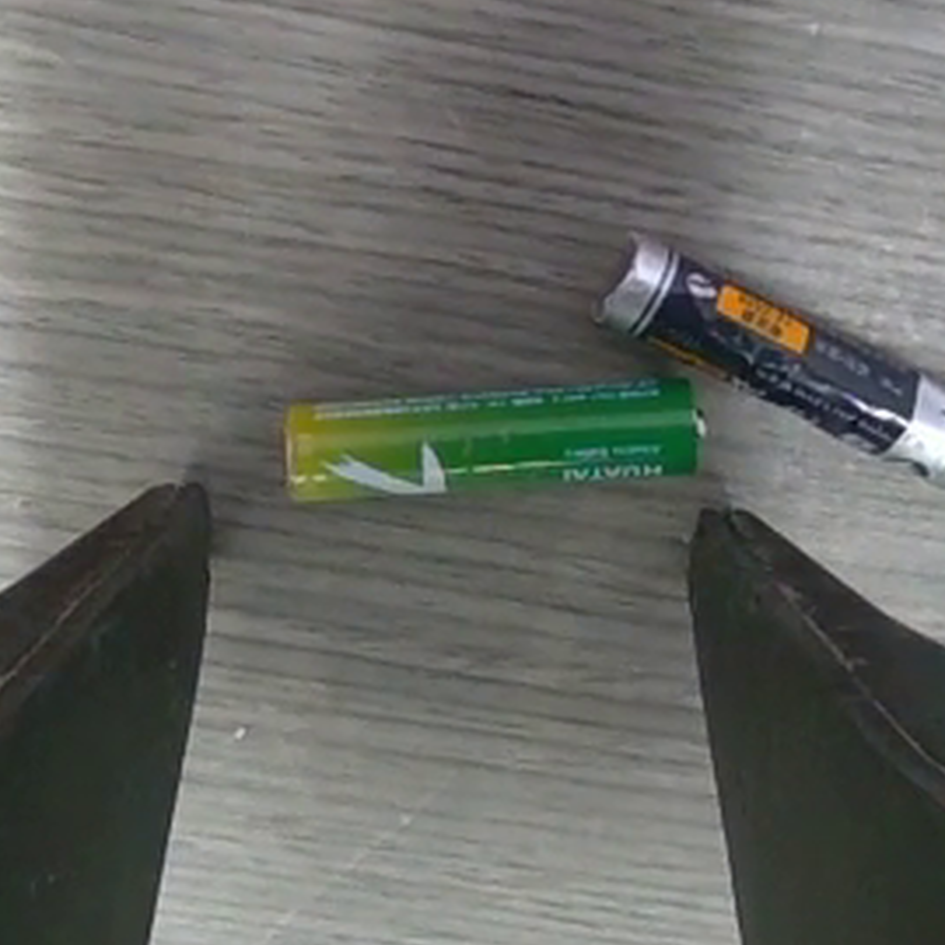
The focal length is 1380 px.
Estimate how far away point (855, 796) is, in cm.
8.7
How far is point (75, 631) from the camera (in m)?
0.102
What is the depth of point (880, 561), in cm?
15.2
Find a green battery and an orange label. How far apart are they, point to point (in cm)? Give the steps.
Green battery: at (495, 446), depth ≈ 13.9 cm
Orange label: at (757, 313), depth ≈ 13.7 cm
Offset in the image plane ≈ 2.9 cm
Depth offset = 13.9 − 13.7 = 0.2 cm
Distance = √(offset in the image plane² + depth offset²) = √(2.9² + 0.2²) = 2.9 cm
